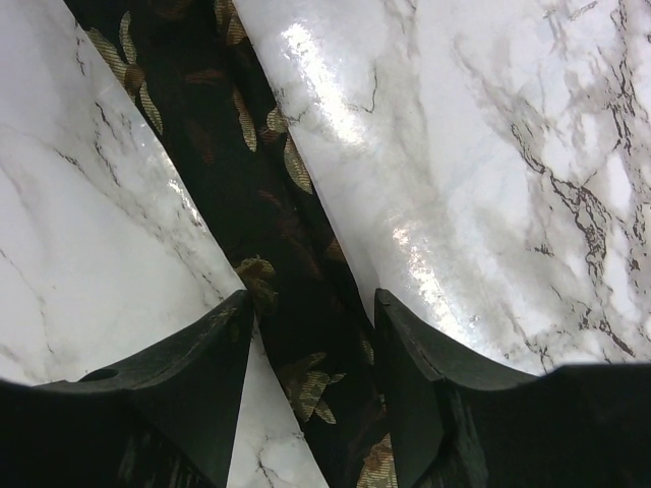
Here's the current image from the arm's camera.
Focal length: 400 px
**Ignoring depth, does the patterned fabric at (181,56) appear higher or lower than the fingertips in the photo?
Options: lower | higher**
higher

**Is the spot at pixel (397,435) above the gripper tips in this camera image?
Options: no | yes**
no

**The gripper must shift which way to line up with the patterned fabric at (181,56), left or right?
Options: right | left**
left

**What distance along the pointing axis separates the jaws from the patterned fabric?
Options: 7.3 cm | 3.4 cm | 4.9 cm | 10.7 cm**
4.9 cm

